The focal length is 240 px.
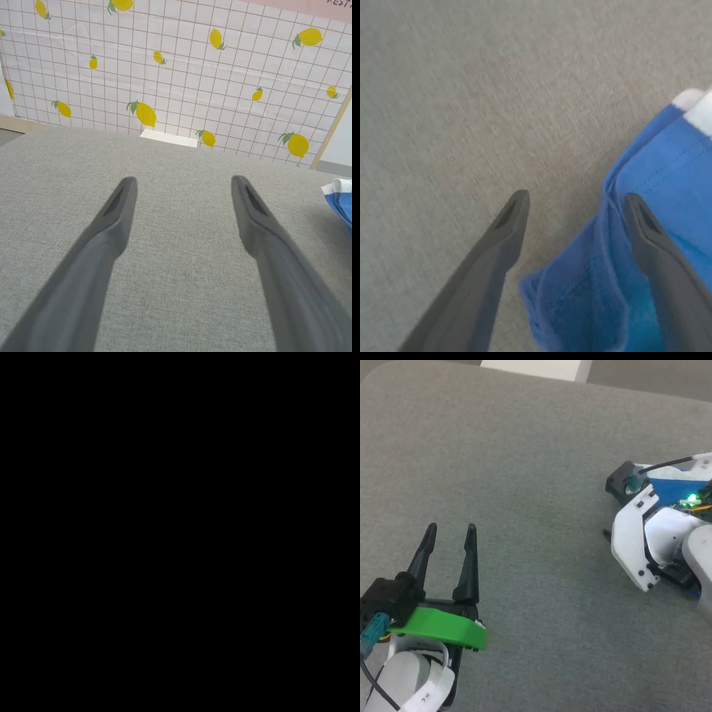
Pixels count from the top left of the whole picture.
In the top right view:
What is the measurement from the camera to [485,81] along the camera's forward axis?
0.498 ft

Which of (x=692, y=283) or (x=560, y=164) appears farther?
(x=560, y=164)

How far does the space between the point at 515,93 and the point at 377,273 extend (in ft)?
0.42

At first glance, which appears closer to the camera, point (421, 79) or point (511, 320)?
point (511, 320)

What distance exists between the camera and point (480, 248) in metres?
0.08

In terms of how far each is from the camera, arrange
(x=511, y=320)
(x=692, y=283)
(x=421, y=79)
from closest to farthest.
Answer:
(x=692, y=283) < (x=511, y=320) < (x=421, y=79)

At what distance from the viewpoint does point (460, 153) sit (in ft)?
0.48

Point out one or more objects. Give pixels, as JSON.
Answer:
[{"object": "garment", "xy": [693, 195]}]

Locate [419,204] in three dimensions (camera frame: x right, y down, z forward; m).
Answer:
(-0.065, 0.016, 0.144)

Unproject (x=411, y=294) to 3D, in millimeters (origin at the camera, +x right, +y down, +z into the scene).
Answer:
(-67, 64, 139)

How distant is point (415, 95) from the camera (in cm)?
15.2

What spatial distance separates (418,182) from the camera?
0.15 meters

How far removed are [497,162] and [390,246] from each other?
7.4cm

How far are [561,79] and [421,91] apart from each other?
0.09 meters

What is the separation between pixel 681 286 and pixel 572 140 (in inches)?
3.93

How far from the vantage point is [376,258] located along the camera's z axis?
143 millimetres

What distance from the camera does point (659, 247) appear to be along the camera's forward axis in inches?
2.93

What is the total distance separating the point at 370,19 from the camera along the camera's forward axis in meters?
0.16
